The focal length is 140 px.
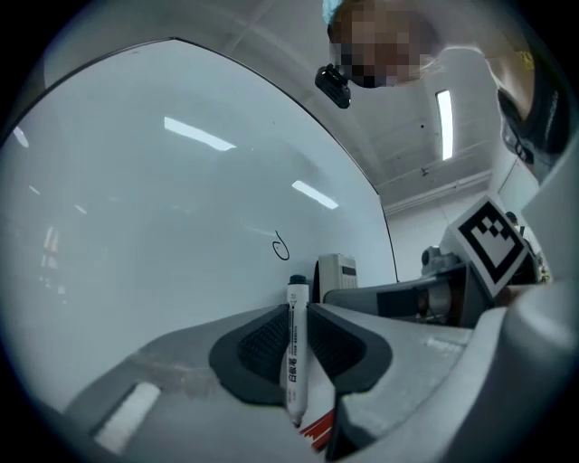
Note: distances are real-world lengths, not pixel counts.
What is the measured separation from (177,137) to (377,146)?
292.7cm

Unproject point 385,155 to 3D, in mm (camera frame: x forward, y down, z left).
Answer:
(2038, -1454, -1780)

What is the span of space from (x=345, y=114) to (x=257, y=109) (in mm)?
2537

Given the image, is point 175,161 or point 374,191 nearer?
point 175,161

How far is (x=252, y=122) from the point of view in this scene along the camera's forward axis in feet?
0.616

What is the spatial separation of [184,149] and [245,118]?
0.129 m

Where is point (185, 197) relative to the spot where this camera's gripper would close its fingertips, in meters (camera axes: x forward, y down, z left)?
(-0.004, -0.086, 0.104)

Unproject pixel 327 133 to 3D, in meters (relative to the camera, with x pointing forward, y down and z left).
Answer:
(0.424, -0.363, -0.133)

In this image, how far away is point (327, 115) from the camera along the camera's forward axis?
1864 mm

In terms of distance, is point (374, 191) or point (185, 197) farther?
point (374, 191)

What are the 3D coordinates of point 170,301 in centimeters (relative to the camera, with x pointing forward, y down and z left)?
(7.8, 5.3, 9.2)

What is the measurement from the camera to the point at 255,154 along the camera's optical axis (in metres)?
0.177

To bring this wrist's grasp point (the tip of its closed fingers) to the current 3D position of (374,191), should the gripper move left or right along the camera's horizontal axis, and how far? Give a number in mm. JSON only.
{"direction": "right", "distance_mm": 463}

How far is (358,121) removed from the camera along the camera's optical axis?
1.776m

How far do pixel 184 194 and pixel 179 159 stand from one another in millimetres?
40

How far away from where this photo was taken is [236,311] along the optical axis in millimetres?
113

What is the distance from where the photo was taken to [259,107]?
21.1 centimetres

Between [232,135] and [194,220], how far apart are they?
0.439ft

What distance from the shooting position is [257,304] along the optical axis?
0.422ft

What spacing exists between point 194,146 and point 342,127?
108.01 inches

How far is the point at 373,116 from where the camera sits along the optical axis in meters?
1.587

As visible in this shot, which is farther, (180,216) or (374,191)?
(374,191)

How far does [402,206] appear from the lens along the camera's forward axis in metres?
2.350

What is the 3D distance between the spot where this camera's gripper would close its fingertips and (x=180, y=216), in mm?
124
